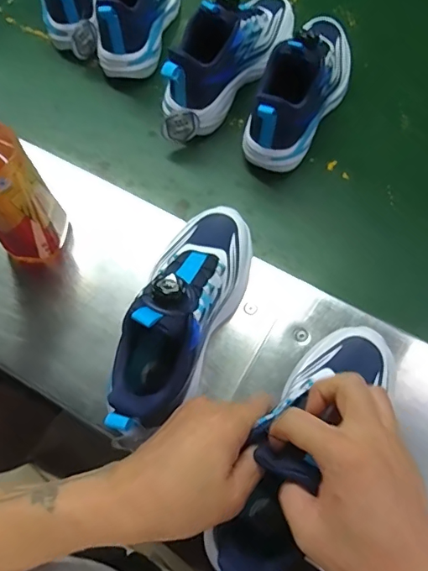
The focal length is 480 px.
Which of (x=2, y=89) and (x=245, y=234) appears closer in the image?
(x=245, y=234)

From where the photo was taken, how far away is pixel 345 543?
26.8cm

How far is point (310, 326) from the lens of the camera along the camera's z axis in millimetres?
488

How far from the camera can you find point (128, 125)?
64.2cm

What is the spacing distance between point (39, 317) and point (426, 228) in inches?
18.11

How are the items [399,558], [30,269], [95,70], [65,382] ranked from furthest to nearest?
[95,70] → [30,269] → [65,382] → [399,558]

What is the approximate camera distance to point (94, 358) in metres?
0.480

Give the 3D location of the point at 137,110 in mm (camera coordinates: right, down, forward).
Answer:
(-103, -236, 648)

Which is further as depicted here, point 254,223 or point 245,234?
point 254,223

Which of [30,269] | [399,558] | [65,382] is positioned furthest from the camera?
[30,269]

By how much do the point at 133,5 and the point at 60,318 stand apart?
404 millimetres

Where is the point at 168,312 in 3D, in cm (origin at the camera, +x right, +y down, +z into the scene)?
(-3.7, 2.2, 38.3)

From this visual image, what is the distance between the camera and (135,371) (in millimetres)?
446

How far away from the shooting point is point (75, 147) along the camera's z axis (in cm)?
64.6

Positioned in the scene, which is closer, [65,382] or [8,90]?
[65,382]

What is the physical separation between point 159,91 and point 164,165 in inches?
4.18

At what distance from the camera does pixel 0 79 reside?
2.255ft

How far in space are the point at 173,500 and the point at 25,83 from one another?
2.022 feet

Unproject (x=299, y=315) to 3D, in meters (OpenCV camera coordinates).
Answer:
(0.088, 0.031, 0.492)

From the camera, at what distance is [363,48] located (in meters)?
0.678

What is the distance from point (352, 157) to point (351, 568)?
0.480 metres

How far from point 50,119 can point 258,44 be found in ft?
0.974

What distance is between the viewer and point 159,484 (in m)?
0.308
